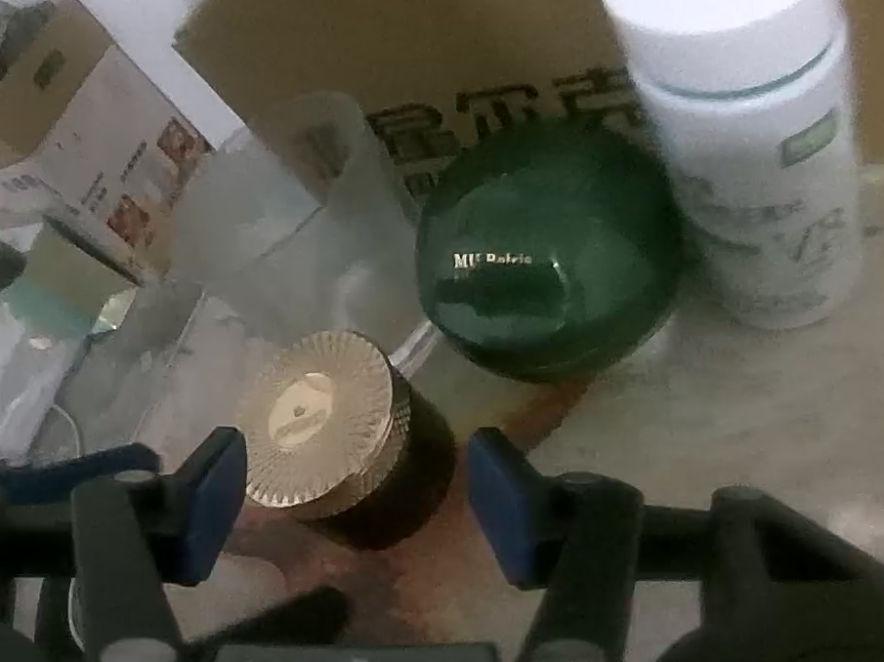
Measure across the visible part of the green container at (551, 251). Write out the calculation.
Physical size: about 7.3 cm
Edge pixels: (520, 126), (575, 374)
Size in pixels = sqrt((575 - 520)^2 + (374 - 126)^2) = 254 px
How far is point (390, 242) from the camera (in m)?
0.23
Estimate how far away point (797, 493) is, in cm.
15.6
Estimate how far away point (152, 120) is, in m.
1.37
